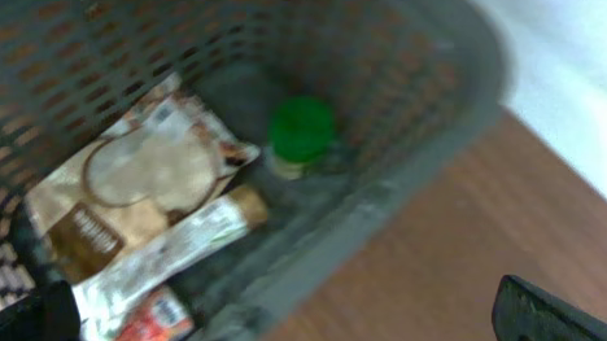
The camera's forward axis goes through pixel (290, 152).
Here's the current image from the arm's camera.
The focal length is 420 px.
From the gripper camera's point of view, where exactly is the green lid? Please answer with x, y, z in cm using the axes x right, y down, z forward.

(1.2, -1.9, 43.8)

